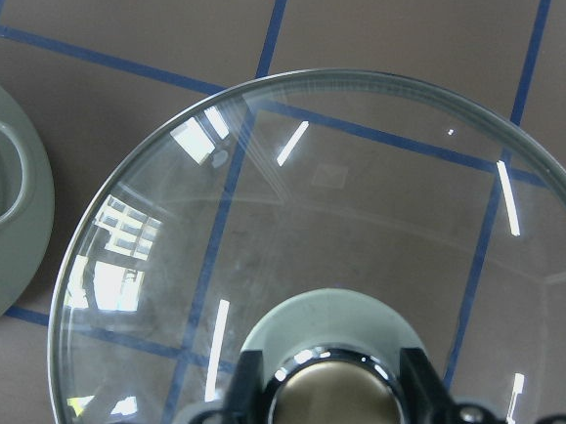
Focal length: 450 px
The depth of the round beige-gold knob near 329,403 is 5.3 inches.
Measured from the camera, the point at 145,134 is 16.0 inches away.
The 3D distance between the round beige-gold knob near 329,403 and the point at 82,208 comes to 13.3 inches.
